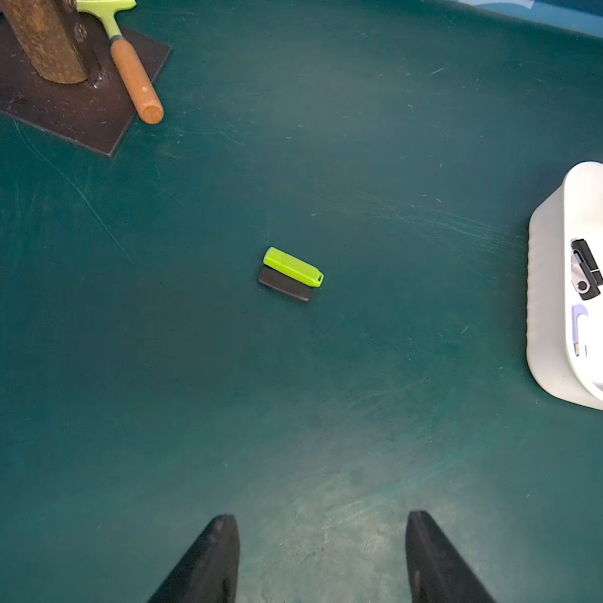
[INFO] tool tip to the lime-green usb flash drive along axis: 23.3cm
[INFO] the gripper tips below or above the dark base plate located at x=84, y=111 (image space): below
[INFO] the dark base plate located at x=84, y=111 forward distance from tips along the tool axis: 30.3cm
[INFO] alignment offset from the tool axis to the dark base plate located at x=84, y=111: left by 22.8cm, up by 10.5cm
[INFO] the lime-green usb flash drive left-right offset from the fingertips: left by 4.3cm
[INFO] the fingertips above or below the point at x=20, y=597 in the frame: above
